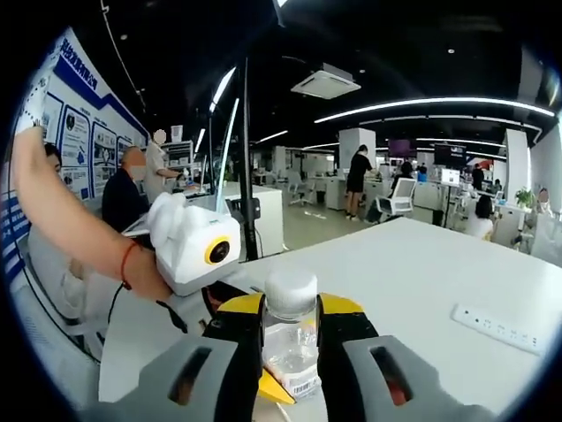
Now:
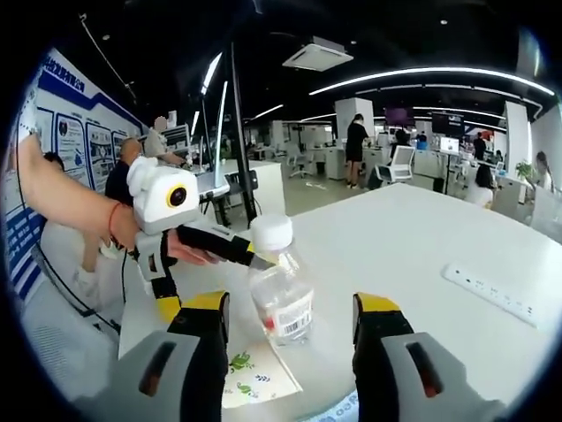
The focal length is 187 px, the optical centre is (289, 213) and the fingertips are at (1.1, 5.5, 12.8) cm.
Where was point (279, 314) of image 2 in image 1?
[290, 378]
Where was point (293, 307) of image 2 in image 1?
[308, 371]
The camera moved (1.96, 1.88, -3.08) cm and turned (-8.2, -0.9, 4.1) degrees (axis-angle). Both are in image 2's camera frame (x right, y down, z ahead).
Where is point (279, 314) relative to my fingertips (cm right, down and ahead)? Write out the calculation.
In image 1: (290, 378)
Lens distortion: too large to triangulate
Estimated depth ≈ 14.3 cm
Right of the camera ≈ -0.8 cm
Down from the camera ≈ 8.7 cm
From the fingertips = (right, down, depth) - fingertips = (-0.8, 8.7, 14.3) - (1.1, 5.5, 12.8) = (-1.9, 3.2, 1.5) cm
Between the fingers? no
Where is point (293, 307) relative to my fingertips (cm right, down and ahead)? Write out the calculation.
In image 1: (308, 371)
Lens distortion: too large to triangulate
Estimated depth ≈ 14.5 cm
Right of the camera ≈ 0.4 cm
Down from the camera ≈ 8.0 cm
From the fingertips = (right, down, depth) - fingertips = (0.4, 8.0, 14.5) - (1.1, 5.5, 12.8) = (-0.7, 2.5, 1.7) cm
Between the fingers? no
